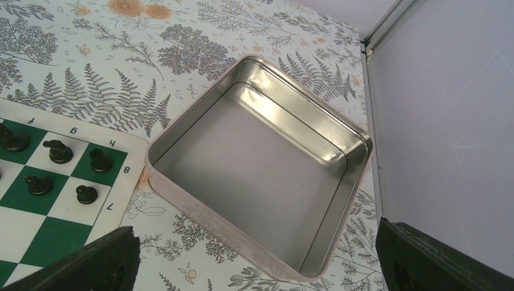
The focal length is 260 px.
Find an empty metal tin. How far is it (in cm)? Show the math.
Pixel: (260, 163)
Edge pixels: (217, 237), (316, 97)
Size in pixels = √((316 - 217)² + (237 - 97)²) = 171 px
Physical size ≈ 19.2 cm
Distance from the camera = focal length · physical size / size in pixels = 260 · 19.2 / 171 = 29.2 cm
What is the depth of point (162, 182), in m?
0.221
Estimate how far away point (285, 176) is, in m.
0.308
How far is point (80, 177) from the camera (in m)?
0.238
